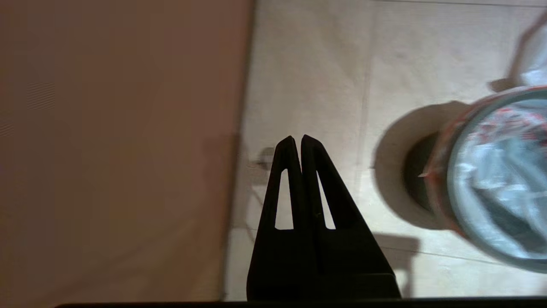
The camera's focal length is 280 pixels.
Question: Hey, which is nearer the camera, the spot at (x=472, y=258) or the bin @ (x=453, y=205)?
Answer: the bin @ (x=453, y=205)

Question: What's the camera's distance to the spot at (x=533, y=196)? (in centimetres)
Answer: 44.6 cm

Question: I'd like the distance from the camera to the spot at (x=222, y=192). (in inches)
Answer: 25.2 in

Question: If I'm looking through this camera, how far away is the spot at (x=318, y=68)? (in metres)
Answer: 0.724 m

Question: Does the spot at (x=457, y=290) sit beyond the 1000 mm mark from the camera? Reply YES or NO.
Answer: NO

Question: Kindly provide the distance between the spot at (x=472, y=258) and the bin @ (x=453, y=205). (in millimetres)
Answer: 355 mm

